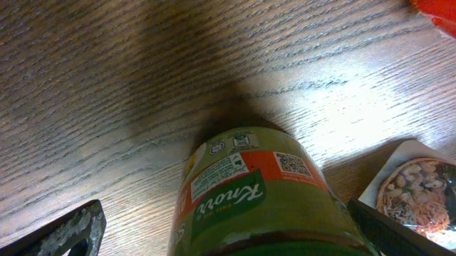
- If this photo were rotated 90 degrees clockwise, would the packet at (x=409, y=192) end up nearer the top or bottom?
(a) top
(b) bottom
- (b)
- If the packet at (x=409, y=192) were pushed to the left in the image, would it end up nearer the photo's centre?
(a) no
(b) yes
- (b)
